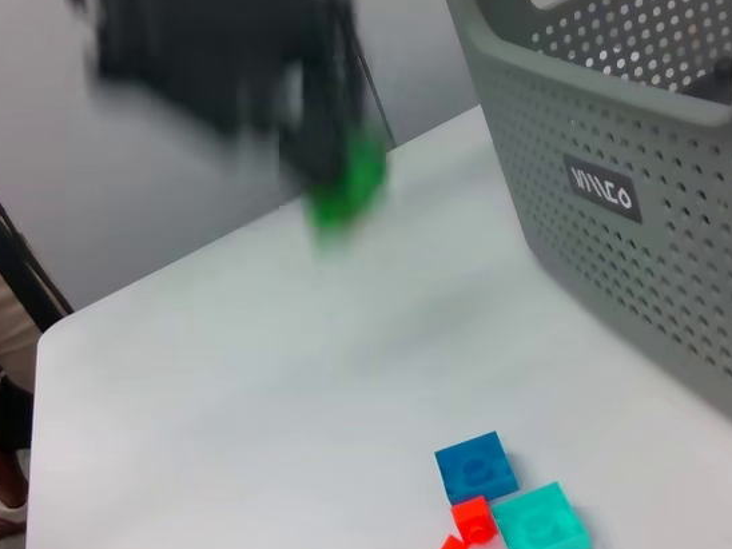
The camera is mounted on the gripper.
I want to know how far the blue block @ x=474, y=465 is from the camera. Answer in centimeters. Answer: Maybe 37.8 cm.
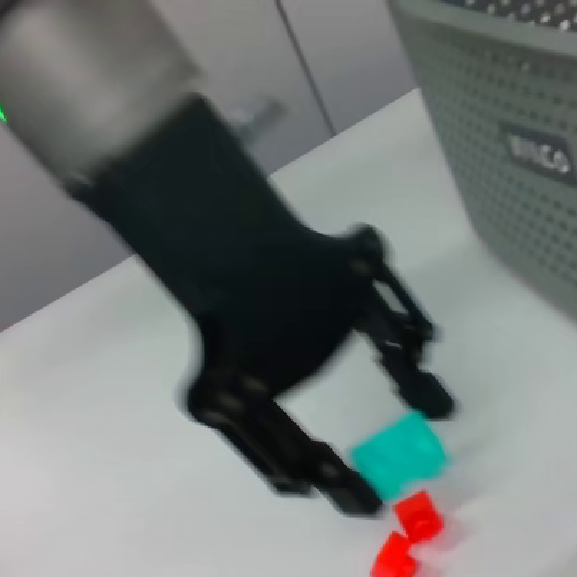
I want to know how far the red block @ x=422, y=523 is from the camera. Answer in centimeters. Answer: Maybe 35.3 cm.
